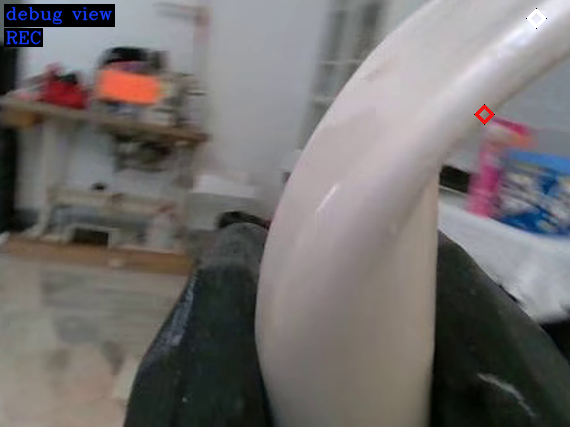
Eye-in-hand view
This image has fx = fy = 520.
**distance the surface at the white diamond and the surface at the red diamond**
Approximately 0.6 in

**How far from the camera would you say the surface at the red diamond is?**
Approximately 3.1 in

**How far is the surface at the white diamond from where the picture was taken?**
Approximately 2.9 in

